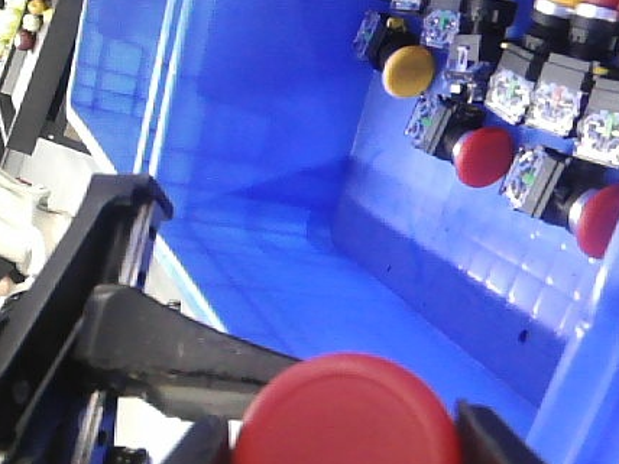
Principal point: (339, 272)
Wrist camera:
Where in 3D space is the yellow button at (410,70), relative to the camera? Use the camera axes x right, y down, z forward and give the answer in cm.

[4.6, -13.2, 46.4]

